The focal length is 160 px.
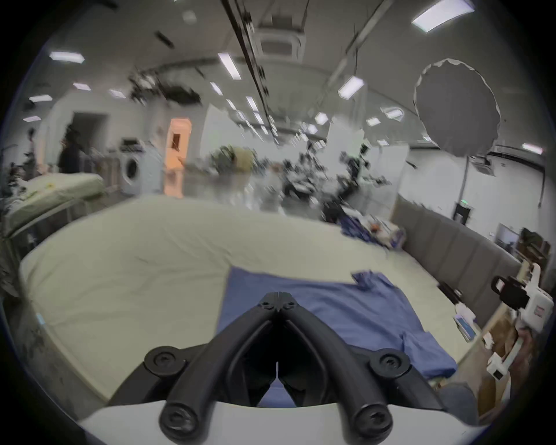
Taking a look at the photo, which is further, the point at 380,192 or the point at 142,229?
the point at 380,192

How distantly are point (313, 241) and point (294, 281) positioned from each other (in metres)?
0.32

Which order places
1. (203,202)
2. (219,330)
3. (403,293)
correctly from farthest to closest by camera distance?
(203,202) > (403,293) > (219,330)

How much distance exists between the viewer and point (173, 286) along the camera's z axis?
33.3 cm

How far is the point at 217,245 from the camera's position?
22.01 inches

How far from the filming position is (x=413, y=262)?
0.71 metres

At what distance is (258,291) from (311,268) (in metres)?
0.22

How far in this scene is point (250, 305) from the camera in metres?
0.34

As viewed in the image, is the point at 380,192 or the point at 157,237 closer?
the point at 157,237

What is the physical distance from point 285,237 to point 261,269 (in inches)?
10.93

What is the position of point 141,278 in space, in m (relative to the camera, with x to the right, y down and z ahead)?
(-0.352, 0.143, 0.312)

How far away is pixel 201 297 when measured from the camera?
33.2 cm

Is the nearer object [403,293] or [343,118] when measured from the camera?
[403,293]

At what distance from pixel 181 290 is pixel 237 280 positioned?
0.15 meters

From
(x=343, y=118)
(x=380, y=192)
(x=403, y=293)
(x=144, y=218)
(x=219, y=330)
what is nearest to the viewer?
(x=219, y=330)

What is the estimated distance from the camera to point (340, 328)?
1.046ft

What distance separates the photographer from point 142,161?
1.92 m

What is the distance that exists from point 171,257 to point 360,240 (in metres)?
0.94

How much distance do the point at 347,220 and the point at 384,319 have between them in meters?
0.89

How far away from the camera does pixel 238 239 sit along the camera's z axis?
63.4 centimetres

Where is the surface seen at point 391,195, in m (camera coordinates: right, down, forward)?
(2.114, -0.508, 2.567)

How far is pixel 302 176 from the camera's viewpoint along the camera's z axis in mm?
4220

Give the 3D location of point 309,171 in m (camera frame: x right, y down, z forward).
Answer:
(0.834, -1.360, 4.172)
